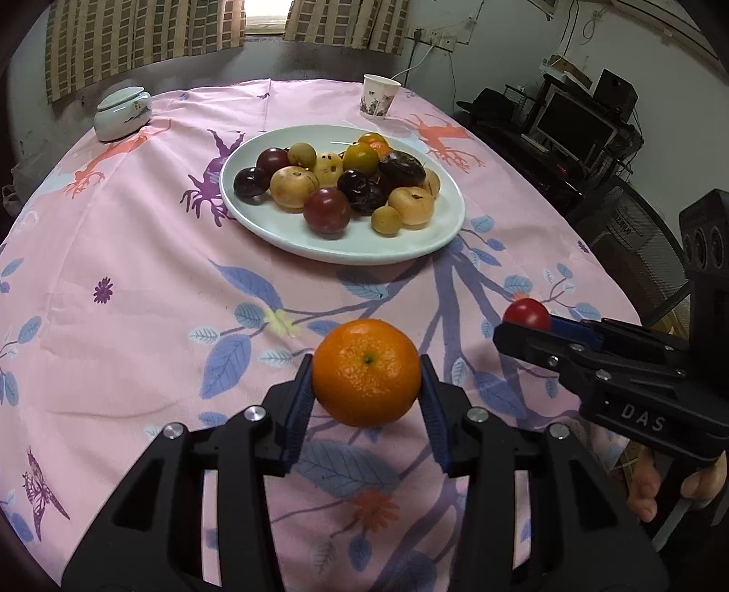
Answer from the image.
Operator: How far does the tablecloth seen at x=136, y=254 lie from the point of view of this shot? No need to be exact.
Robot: About 8 inches
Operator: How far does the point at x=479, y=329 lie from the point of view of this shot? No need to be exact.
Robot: About 9 inches
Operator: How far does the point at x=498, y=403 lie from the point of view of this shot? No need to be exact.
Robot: About 7 inches
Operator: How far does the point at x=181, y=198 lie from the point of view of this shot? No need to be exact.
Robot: About 9 inches
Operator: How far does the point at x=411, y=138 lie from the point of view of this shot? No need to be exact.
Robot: About 17 inches
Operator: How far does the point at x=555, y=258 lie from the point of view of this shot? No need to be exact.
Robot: About 12 inches
